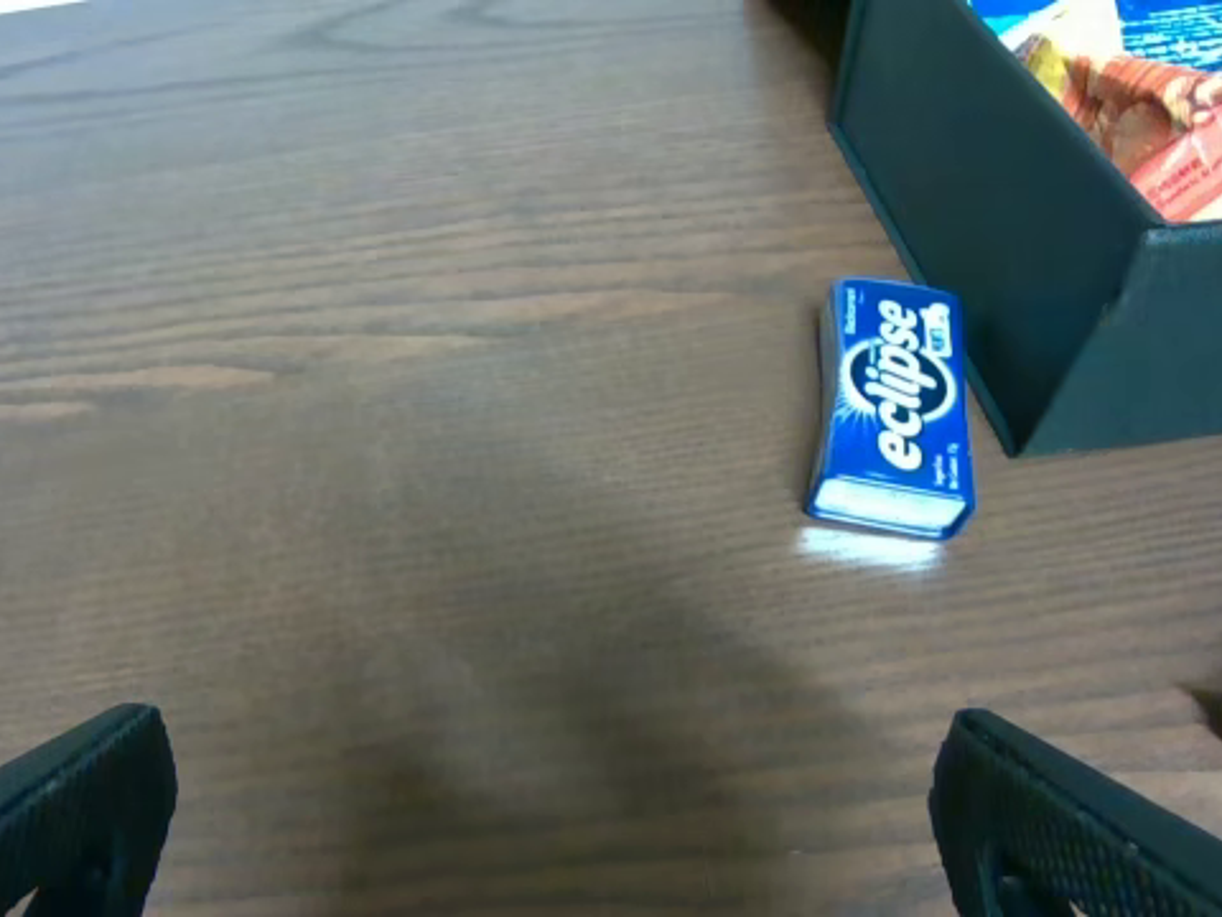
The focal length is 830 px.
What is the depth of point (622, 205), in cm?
32.5
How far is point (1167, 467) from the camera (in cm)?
23.2
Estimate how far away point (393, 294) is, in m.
0.30
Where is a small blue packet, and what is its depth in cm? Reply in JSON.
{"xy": [892, 482], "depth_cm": 21.0}
